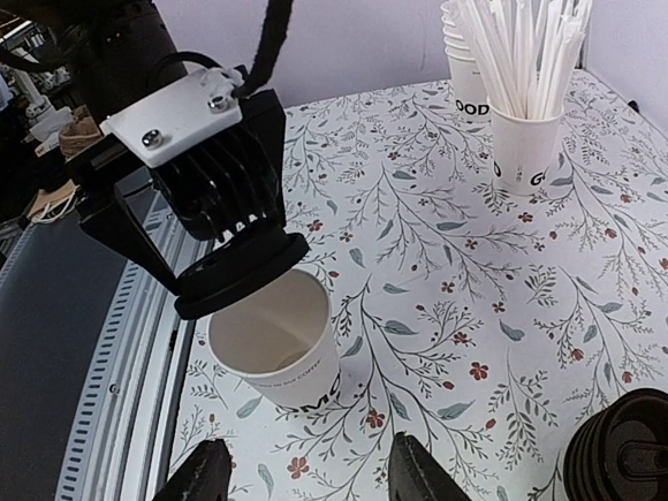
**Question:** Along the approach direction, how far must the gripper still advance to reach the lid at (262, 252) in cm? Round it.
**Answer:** 12 centimeters in the pointing direction.

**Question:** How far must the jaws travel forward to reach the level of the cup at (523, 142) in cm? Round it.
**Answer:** 31 centimeters from the fingertips.

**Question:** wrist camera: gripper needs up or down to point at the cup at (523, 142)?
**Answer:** Up, in the camera frame.

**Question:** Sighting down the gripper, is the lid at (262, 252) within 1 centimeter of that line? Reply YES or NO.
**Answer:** NO

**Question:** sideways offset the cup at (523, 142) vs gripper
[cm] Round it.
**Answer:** 23 centimeters right.

